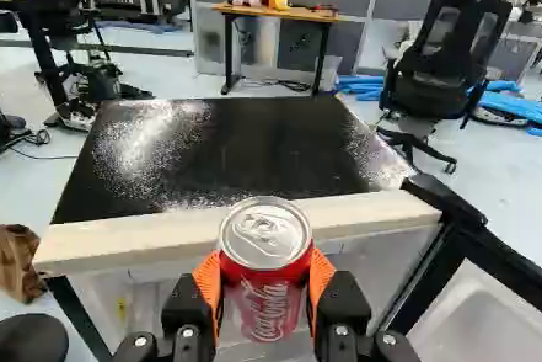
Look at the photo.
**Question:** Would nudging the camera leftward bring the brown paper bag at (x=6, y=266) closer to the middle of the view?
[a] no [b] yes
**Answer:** b

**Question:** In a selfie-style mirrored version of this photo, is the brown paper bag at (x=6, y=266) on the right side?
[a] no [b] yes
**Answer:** b

